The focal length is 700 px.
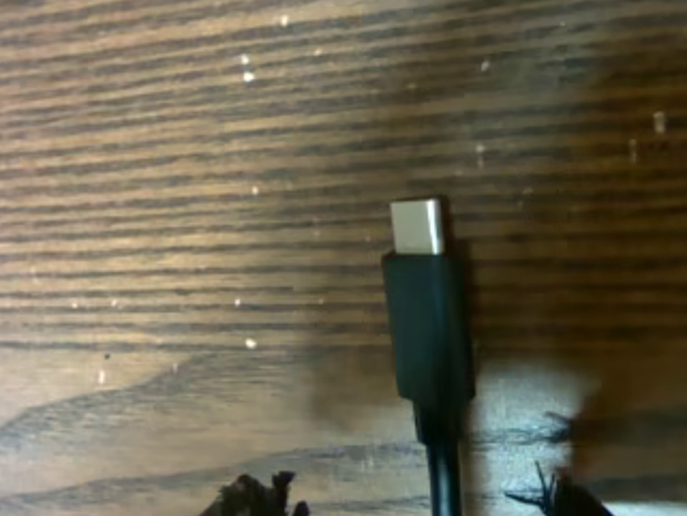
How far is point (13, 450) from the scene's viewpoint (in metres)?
0.143

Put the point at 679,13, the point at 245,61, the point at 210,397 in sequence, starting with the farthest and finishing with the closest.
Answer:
the point at 210,397 > the point at 245,61 > the point at 679,13

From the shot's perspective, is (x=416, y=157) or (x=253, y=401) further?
(x=253, y=401)

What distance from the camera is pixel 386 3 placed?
87mm

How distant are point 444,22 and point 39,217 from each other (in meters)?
0.075

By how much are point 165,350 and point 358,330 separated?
0.036m

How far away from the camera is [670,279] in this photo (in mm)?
83

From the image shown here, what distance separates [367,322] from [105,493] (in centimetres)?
6.9

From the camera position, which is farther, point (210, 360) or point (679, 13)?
point (210, 360)

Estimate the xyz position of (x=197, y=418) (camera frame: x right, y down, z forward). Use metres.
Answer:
(-0.024, 0.027, 0.122)

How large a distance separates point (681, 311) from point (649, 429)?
18 mm

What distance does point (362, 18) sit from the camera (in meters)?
0.089

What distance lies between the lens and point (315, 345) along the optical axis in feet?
0.353

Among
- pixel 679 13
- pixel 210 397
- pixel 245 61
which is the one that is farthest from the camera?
pixel 210 397

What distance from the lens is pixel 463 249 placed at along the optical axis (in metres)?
0.093

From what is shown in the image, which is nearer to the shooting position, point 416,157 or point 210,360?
point 416,157

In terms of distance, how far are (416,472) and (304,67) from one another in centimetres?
6.3

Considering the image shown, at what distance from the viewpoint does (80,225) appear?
118mm

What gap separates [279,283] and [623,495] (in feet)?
0.194

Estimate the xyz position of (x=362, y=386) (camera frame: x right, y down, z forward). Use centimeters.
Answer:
(0.3, 2.0, 10.6)

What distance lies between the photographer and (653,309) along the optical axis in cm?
8.5

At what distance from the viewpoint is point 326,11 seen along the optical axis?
90 mm

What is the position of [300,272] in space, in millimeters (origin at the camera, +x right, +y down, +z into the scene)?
(-6, 2, 104)
